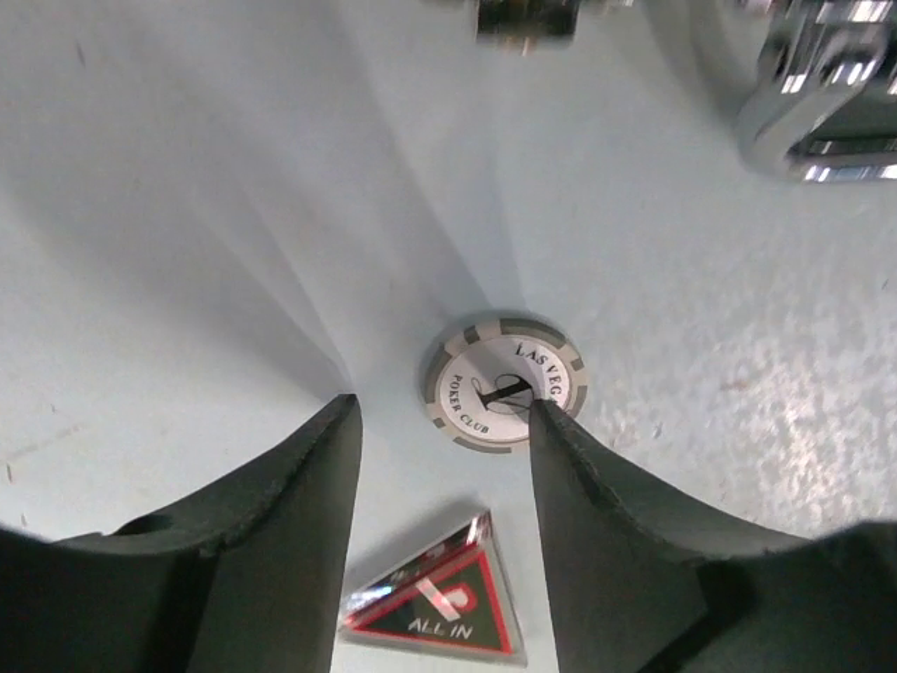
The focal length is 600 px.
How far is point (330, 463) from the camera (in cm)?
11.1
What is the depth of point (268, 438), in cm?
15.8
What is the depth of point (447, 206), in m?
0.125
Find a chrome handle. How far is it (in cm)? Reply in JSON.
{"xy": [847, 45], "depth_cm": 8.0}
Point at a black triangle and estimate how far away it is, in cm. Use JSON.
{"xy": [401, 617], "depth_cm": 19.2}
